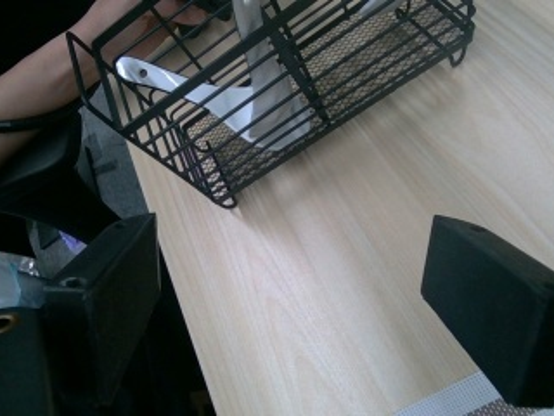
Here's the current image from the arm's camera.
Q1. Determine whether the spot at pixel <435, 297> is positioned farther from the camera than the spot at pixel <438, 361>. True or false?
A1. false

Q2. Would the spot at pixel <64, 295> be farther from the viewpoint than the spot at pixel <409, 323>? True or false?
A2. false

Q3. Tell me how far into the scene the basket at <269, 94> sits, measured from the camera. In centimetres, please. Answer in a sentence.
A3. I'd say 22.5cm.

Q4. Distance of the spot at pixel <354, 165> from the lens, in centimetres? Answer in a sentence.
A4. The camera is 27.3cm from the spot at pixel <354, 165>.

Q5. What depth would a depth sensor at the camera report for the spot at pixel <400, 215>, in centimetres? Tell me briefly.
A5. Looks like 24.9cm.

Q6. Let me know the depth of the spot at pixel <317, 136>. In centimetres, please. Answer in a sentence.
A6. It's about 25.5cm away.

